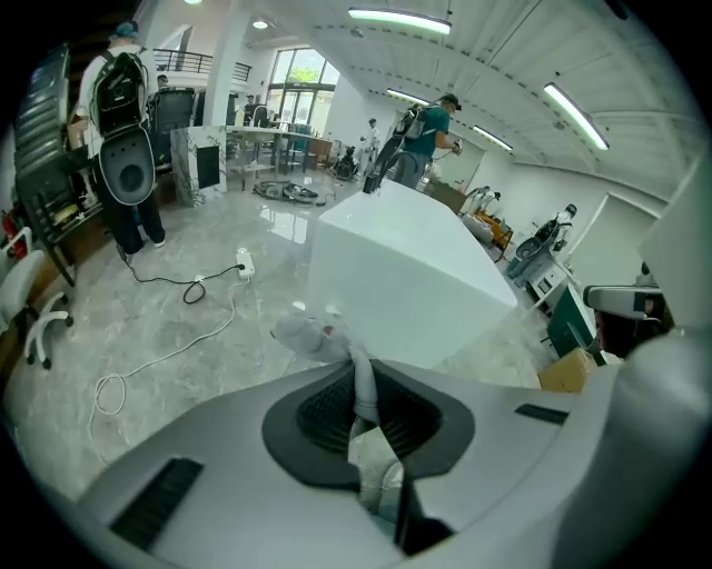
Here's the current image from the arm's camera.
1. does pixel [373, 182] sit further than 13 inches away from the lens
Yep
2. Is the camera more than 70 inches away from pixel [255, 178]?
Yep
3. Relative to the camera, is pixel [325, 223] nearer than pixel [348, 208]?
Yep
